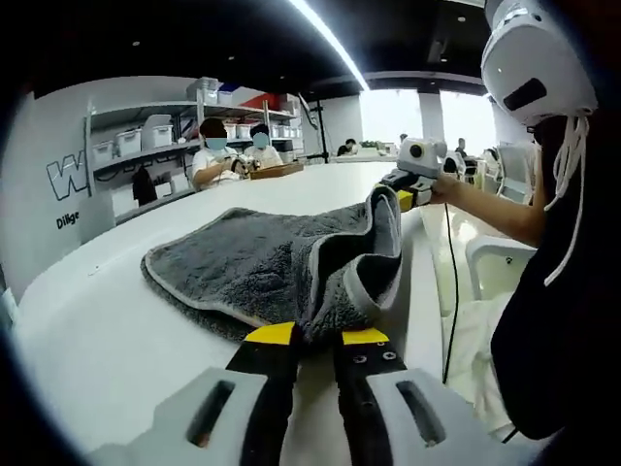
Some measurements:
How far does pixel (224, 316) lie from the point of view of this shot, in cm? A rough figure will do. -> 15 cm.
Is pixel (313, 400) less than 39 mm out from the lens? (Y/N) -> N.
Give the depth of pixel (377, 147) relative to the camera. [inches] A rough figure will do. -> 130 in.
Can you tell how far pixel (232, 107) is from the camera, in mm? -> 2567 mm.
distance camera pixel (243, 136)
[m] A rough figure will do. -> 2.88 m.
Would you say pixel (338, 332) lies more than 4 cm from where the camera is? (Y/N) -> Y.
